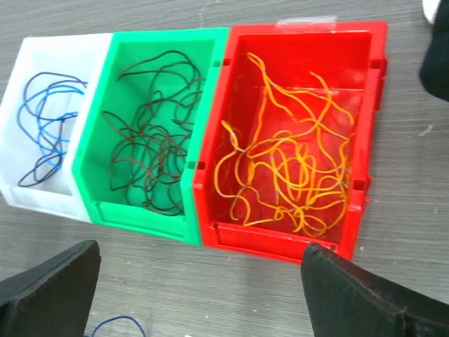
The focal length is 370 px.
- Tell me if the red plastic bin at 340,54 is wider than 20 cm. Answer in JSON.
- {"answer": false}
- real length of the red plastic bin at 340,54? (in centimeters) Answer in JSON.
- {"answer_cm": 18.2}
- How far away from the viewer does the red plastic bin at 340,54 sit? (in centimeters) Answer in JSON.
- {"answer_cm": 29.0}
- the depth at the white bin at 70,55? (in centimeters) Answer in JSON.
- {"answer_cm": 38.9}
